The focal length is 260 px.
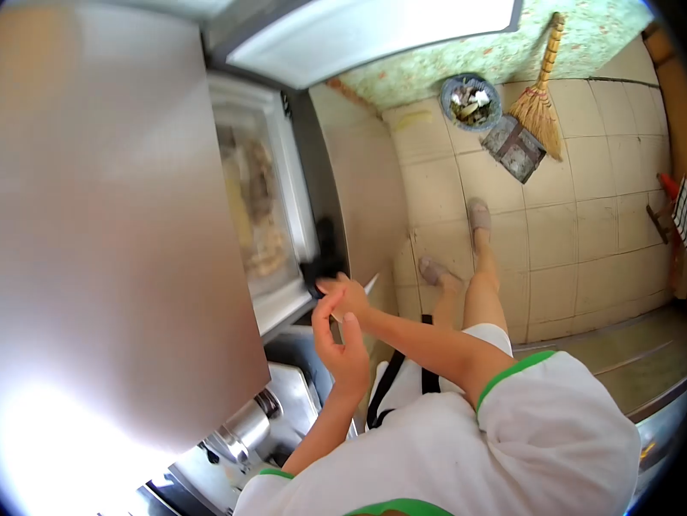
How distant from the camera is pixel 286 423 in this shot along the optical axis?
25.80 inches

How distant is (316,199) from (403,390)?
43.1cm

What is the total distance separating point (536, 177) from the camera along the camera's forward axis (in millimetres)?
885

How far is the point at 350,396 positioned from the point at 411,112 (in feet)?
3.799

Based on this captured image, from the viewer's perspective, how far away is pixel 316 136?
53.5cm

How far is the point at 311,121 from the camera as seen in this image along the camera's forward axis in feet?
1.729

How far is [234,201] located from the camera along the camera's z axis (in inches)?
17.64

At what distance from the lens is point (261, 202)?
0.494m

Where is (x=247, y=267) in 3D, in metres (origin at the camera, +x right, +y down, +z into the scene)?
(-0.178, 0.018, 0.467)

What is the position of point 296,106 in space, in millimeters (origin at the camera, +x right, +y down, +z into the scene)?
(-102, -342, 520)

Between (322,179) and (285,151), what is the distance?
0.103 metres

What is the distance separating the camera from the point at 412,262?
1.269 metres

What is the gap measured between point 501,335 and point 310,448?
0.439 metres

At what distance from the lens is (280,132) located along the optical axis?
528 millimetres

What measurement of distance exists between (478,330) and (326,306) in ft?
1.155

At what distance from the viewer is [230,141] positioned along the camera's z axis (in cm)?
42.0

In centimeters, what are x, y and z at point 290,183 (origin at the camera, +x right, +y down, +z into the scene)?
(-11.3, -15.9, 54.4)
